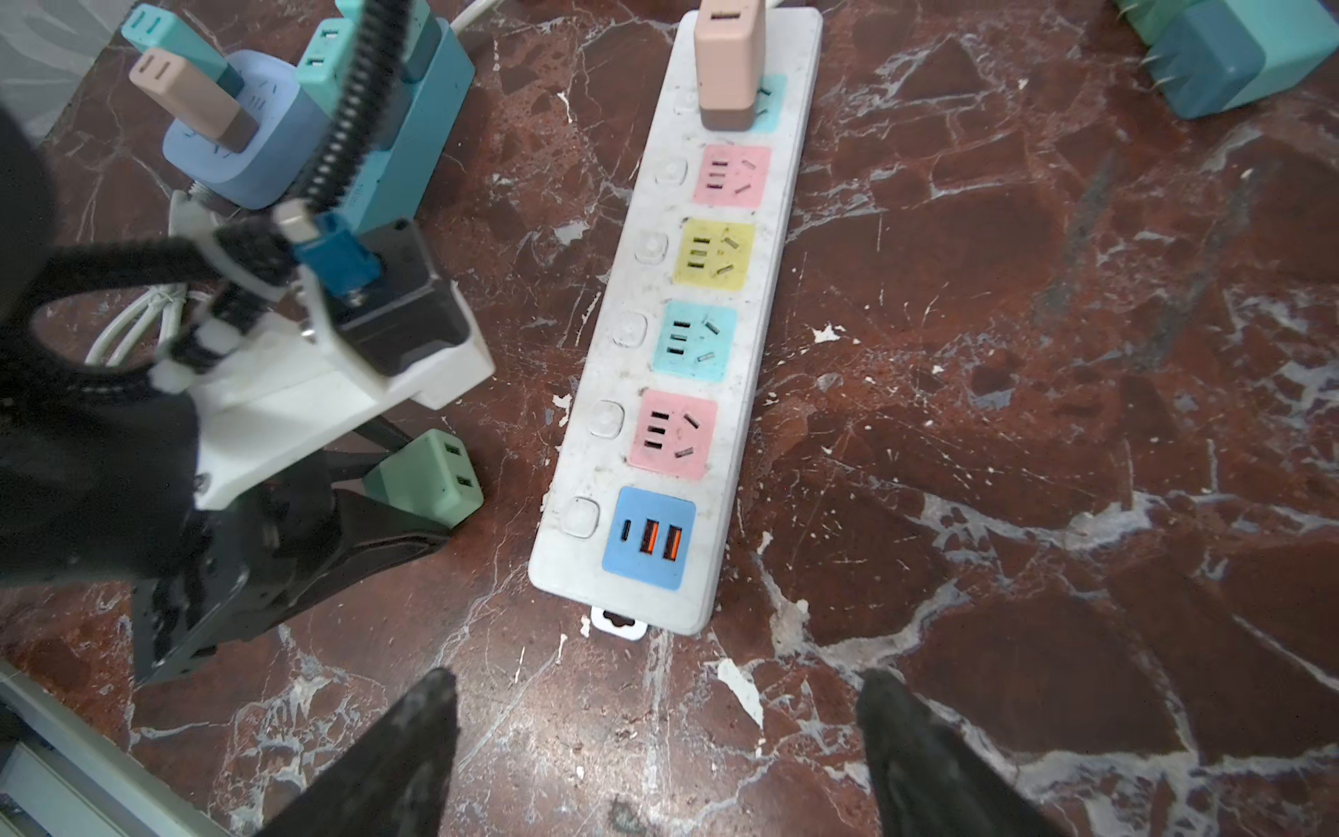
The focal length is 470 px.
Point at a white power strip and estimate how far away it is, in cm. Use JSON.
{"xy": [634, 524], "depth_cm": 20.0}
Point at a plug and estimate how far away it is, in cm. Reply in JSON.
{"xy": [741, 59], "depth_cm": 20.4}
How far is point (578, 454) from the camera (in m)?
0.213
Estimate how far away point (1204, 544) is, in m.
0.184
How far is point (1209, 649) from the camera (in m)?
0.176
